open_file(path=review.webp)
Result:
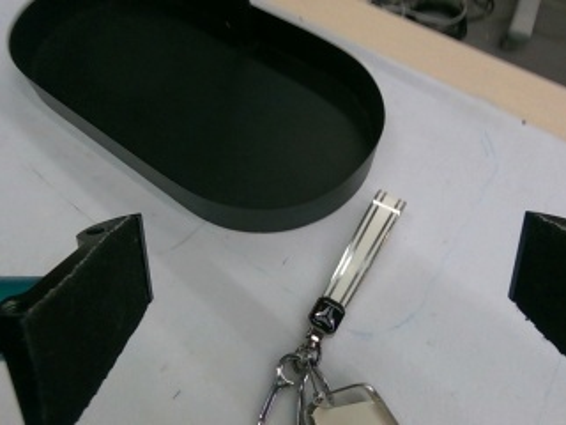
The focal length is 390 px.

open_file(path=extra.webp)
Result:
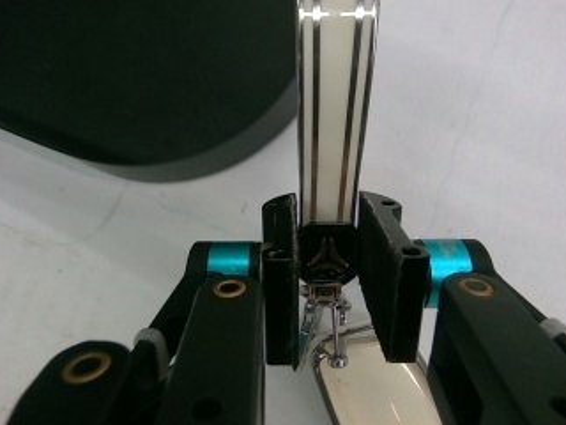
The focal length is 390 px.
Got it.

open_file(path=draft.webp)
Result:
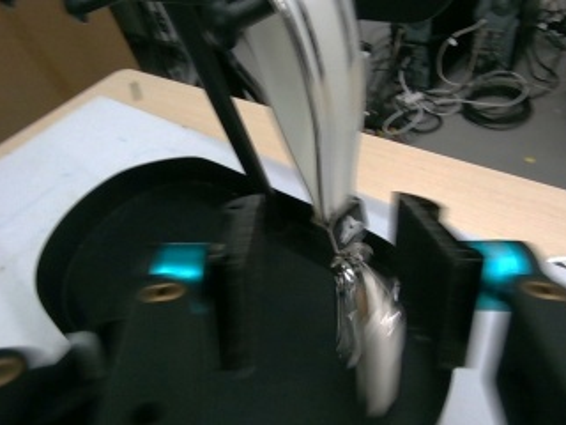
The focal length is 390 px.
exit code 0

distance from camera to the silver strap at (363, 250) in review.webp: 21.7 cm.
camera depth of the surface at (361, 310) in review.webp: 20.7 cm.
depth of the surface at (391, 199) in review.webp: 22.8 cm.
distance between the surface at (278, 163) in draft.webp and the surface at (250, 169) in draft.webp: 12.1 cm.
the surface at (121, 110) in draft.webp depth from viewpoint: 46.7 cm.
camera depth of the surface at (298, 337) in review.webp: 20.0 cm.
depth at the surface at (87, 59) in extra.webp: 18.6 cm.
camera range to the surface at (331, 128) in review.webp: 26.9 cm.
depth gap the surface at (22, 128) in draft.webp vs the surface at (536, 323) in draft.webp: 154.2 cm.
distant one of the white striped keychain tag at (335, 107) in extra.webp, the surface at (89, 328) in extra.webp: The surface at (89, 328) in extra.webp.
